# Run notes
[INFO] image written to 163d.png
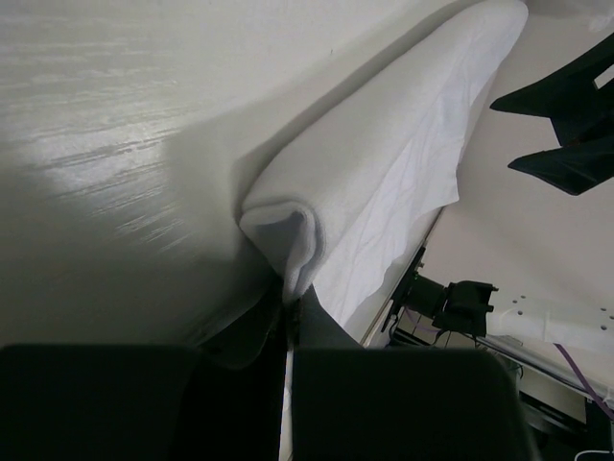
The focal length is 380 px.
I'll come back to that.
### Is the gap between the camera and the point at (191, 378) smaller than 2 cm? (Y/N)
N

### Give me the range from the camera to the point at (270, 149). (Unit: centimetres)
10.6 cm

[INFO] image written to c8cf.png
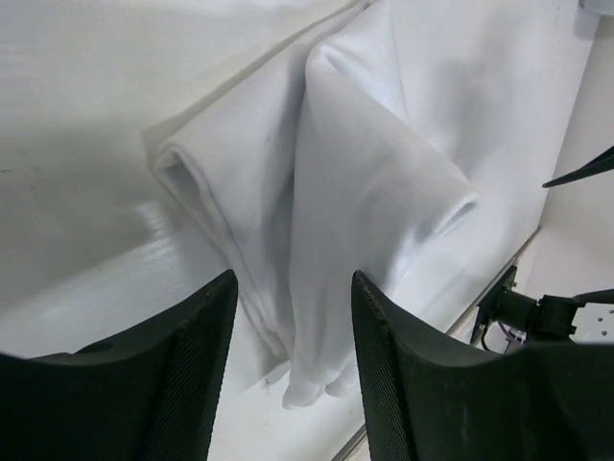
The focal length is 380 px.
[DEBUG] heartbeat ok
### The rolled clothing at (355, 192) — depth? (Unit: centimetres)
15.3 cm

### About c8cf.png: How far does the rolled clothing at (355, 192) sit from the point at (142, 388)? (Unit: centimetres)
11.0 cm

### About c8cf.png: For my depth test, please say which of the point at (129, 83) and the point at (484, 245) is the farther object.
the point at (484, 245)

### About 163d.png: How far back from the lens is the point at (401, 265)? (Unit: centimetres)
57.2 cm

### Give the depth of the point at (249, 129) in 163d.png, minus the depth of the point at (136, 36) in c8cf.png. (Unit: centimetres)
-3.6 cm

